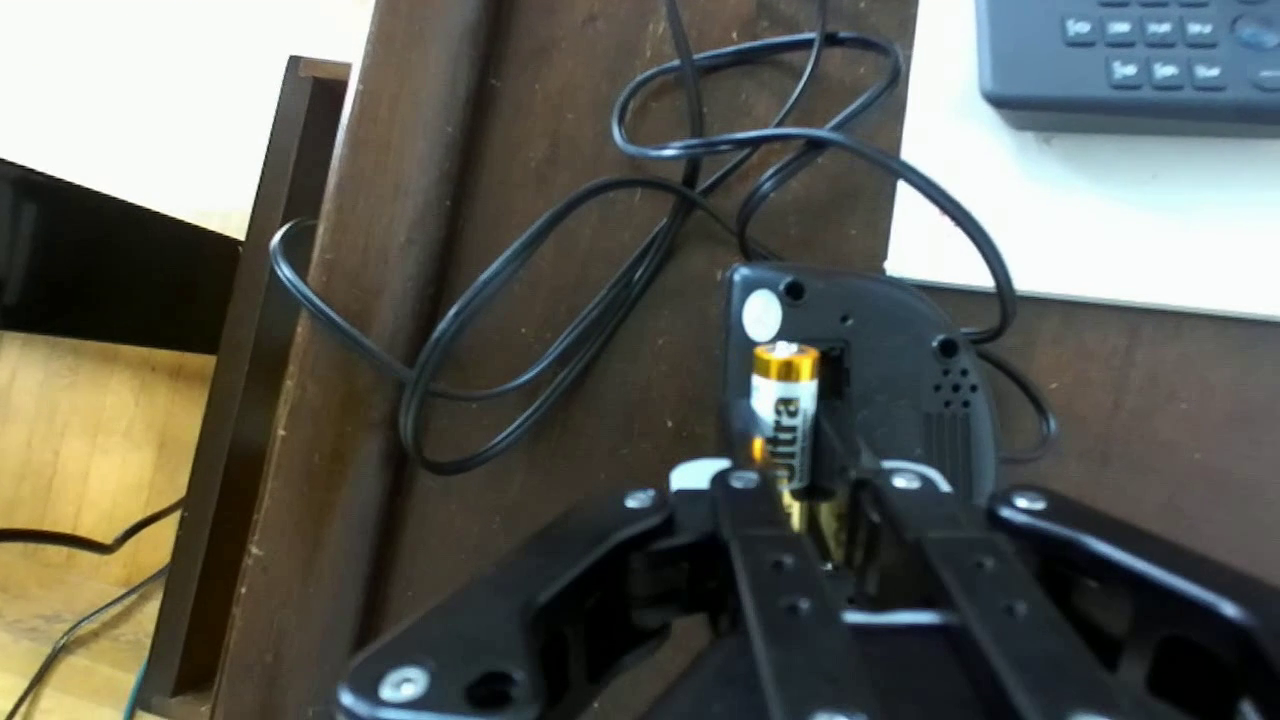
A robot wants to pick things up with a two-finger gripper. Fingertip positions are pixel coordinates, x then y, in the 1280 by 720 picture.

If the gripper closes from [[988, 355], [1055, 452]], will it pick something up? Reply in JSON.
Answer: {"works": false, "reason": "slips"}

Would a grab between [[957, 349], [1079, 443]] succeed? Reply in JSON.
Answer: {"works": false, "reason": "slips"}

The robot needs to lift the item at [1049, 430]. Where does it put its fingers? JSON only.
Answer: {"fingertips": [[975, 420], [1067, 376]]}

